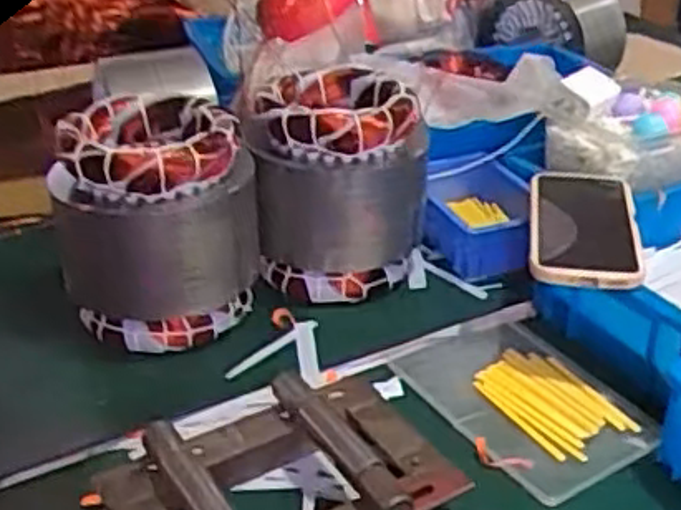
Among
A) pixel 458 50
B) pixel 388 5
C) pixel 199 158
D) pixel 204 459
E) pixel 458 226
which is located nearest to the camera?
pixel 204 459

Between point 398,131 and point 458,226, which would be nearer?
point 398,131

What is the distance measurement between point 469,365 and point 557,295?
3.47 inches

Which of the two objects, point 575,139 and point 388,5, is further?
point 388,5

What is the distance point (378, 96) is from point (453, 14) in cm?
41.4

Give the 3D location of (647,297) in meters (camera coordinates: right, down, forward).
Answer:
(0.220, 0.030, 0.704)

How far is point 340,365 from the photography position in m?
0.763

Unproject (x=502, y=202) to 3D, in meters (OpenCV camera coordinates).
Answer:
(0.163, -0.052, 0.986)

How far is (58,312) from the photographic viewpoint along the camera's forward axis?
2.634 ft

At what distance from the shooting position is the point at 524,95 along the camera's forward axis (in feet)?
3.075

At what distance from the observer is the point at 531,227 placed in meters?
0.838

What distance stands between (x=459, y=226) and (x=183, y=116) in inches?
10.27

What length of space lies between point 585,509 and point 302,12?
26.57 inches

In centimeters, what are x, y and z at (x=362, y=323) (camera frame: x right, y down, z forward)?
(1.8, 5.8, 83.3)

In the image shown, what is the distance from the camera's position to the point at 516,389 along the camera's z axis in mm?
741

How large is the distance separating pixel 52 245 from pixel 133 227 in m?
0.167

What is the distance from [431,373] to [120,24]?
2.488 ft

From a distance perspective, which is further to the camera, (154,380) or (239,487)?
(154,380)

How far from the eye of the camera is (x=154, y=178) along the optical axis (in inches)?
28.01

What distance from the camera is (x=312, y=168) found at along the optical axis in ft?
2.580

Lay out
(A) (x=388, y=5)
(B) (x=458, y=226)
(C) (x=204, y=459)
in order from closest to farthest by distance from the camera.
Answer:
1. (C) (x=204, y=459)
2. (B) (x=458, y=226)
3. (A) (x=388, y=5)

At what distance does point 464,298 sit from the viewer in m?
0.841

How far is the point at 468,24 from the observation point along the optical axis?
1.228 metres
